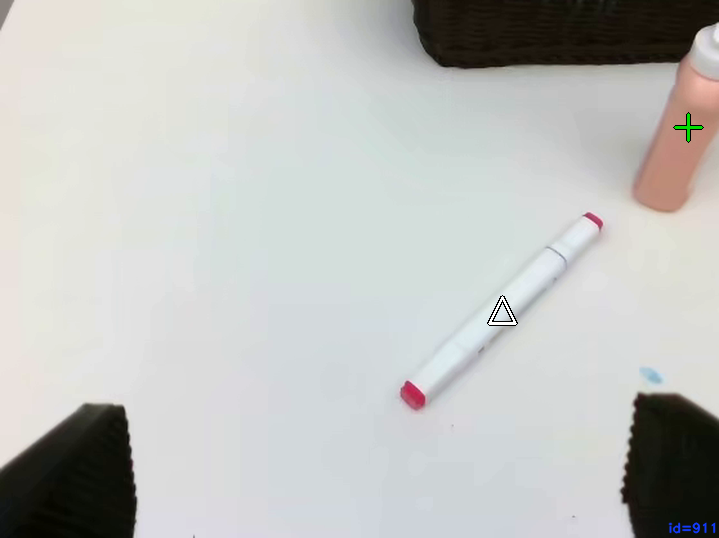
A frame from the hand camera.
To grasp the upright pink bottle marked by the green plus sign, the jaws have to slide right.
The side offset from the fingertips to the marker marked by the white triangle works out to 7.6 cm to the right.
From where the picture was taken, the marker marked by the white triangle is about 42.0 cm away.
